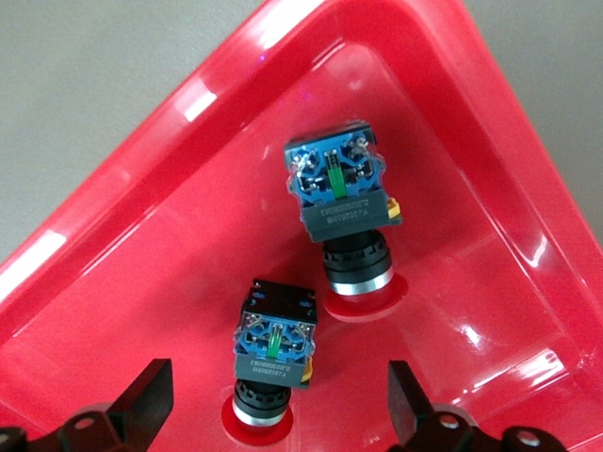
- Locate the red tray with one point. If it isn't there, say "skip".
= (452, 113)
